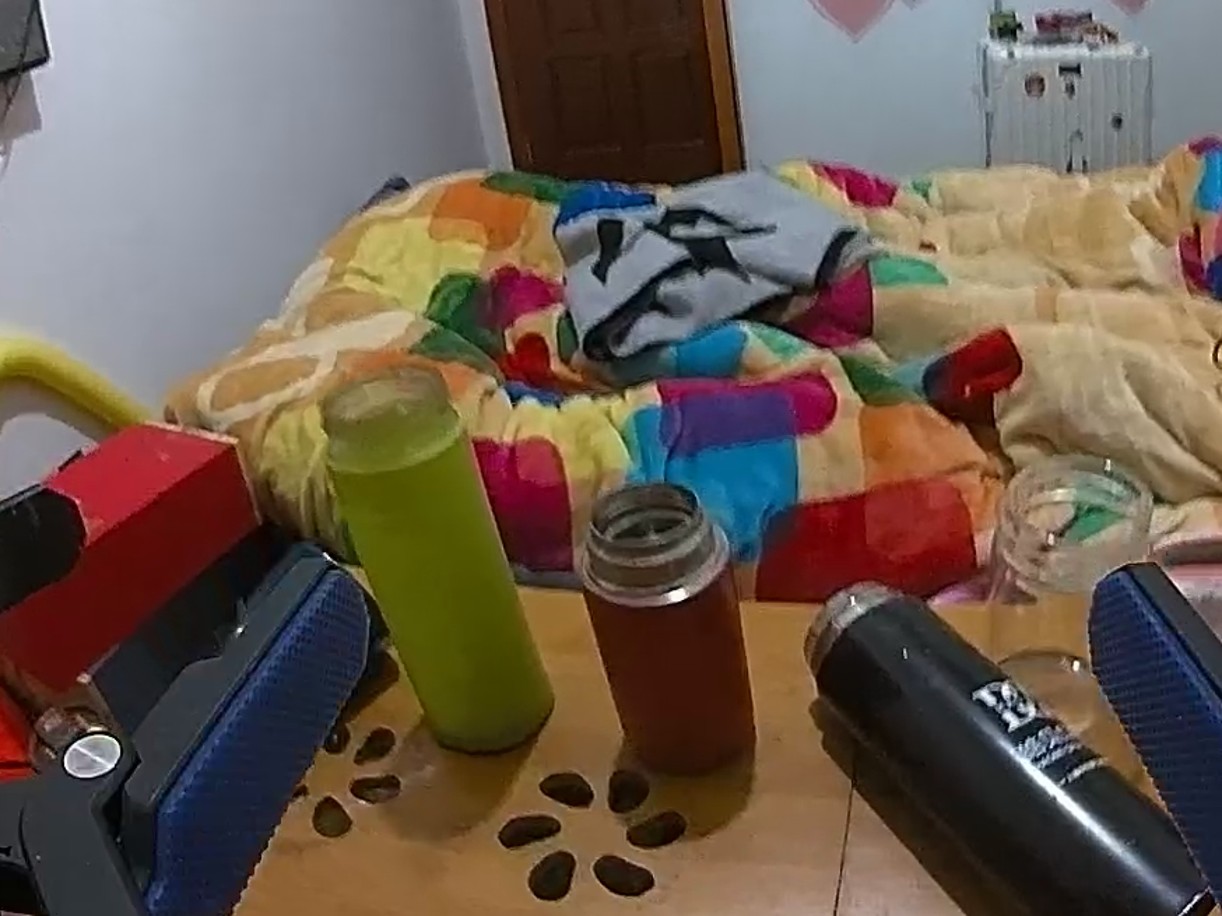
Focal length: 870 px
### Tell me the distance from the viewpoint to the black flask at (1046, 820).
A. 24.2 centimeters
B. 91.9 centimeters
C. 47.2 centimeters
A

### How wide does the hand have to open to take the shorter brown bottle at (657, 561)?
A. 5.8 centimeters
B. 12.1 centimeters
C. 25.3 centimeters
A

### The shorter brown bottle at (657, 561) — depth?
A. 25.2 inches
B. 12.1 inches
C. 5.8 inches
B

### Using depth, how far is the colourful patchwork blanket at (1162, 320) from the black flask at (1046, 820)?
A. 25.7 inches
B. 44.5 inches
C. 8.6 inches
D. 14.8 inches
A

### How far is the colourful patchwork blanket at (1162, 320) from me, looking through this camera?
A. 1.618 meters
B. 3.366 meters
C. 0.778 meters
C

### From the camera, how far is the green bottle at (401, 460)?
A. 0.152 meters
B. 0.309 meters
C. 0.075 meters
B

